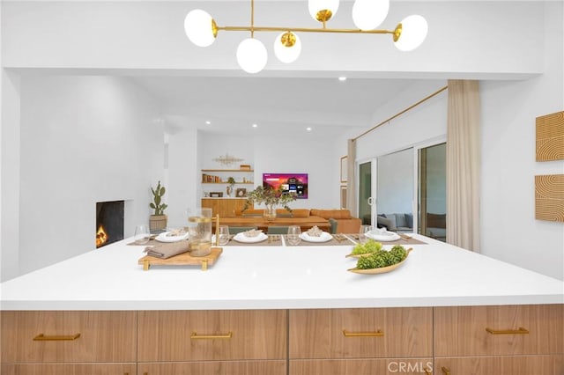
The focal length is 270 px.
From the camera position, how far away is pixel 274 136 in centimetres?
829

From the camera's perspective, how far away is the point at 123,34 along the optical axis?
203cm

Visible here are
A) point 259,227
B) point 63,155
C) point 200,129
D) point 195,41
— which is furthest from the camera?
point 200,129

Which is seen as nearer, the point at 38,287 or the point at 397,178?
the point at 38,287

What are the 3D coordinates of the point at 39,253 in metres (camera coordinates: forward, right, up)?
(2.65, -2.40, -0.65)

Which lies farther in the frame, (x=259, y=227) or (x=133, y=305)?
(x=259, y=227)

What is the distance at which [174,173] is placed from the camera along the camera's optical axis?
7656 millimetres

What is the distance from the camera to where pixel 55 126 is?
286cm

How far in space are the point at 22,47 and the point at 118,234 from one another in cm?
296

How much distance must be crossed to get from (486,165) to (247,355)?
280cm

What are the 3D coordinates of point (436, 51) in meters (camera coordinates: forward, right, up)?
(2.06, 1.19, 1.05)

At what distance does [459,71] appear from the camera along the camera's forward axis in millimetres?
2057

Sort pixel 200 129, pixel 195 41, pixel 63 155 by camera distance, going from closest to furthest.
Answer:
pixel 195 41 < pixel 63 155 < pixel 200 129

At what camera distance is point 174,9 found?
2.05 metres

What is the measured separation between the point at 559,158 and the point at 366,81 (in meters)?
2.43

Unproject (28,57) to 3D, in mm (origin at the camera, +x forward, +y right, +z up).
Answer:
(1986, -1881, 965)

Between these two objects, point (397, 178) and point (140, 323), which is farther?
point (397, 178)

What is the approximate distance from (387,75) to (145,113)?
4281mm

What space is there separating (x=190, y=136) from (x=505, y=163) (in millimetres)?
7150

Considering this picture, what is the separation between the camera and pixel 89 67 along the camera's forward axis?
2016 millimetres

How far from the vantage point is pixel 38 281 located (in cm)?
110

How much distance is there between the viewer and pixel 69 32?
200 centimetres

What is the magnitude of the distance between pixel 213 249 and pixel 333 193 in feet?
23.4
